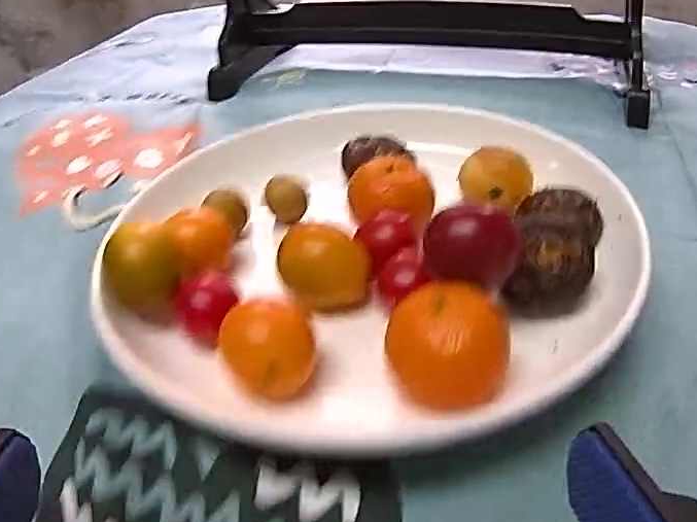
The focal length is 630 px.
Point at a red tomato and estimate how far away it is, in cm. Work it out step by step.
Position in the image: (204, 298)
Edges: (187, 333), (221, 271)
Size in pixels = √((221 − 187)² + (333 − 271)²) = 71 px
True size ≈ 3.0 cm
Depth = focal length × true size / size in pixels = 630 × 3.0 / 71 = 26.6 cm
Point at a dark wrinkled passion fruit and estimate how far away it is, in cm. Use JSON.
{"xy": [553, 274], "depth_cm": 24.5}
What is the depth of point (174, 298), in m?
0.270
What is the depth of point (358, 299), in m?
0.273
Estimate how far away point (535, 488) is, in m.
0.199
